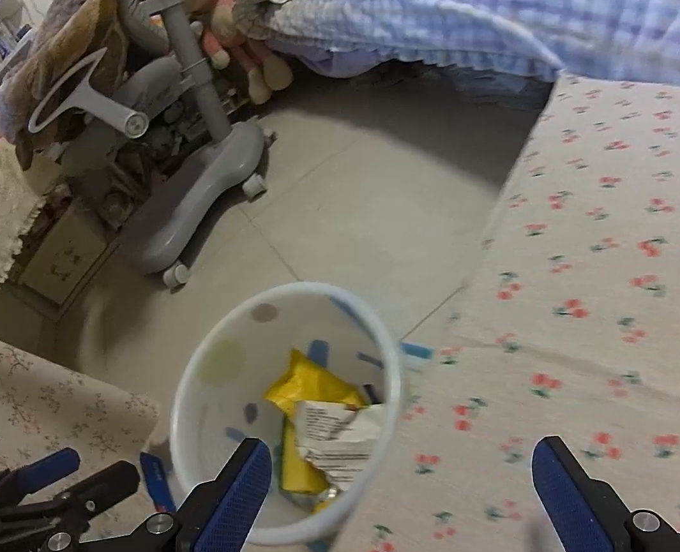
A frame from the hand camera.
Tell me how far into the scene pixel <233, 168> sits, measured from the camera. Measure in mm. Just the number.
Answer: 1063
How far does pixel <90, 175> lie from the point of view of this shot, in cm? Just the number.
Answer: 137.0
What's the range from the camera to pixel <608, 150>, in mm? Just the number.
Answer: 235
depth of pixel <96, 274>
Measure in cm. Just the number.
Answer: 142.4
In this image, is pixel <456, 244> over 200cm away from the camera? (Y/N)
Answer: N.
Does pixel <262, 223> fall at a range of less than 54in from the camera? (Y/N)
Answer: Y.
